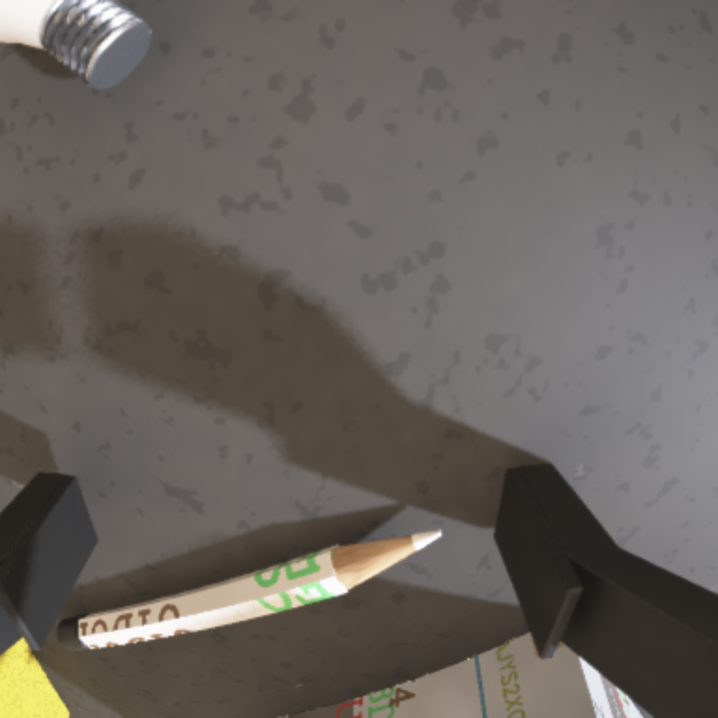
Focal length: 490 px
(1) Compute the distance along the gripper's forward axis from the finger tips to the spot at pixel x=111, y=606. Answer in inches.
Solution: 0.4 in
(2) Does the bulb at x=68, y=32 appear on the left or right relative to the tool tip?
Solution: left
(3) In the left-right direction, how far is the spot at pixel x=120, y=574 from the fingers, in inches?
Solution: left by 1.7 in
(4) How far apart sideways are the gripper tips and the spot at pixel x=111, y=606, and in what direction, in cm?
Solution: left by 5.1 cm
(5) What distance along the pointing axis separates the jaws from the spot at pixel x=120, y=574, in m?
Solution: 0.009 m
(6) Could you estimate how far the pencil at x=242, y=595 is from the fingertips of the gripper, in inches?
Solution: 0.9 in
